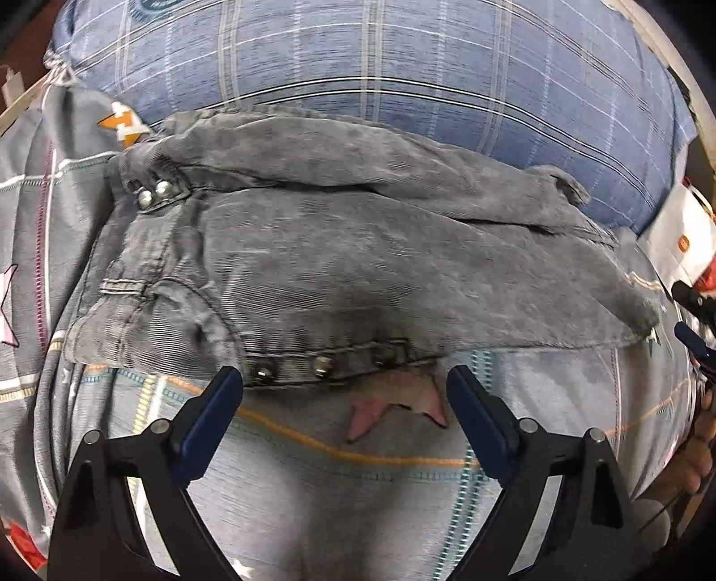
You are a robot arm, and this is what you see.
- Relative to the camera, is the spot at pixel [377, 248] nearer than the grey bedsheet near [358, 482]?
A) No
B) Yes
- A
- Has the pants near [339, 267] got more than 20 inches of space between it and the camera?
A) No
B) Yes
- A
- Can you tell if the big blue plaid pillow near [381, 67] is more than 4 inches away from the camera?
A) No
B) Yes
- B
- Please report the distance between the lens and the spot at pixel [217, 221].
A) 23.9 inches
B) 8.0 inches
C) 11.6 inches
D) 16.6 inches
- B
